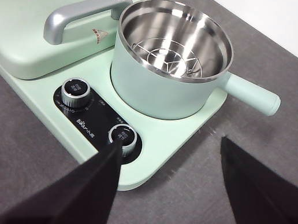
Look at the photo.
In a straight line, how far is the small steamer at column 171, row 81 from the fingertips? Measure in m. roughly 0.17 metres
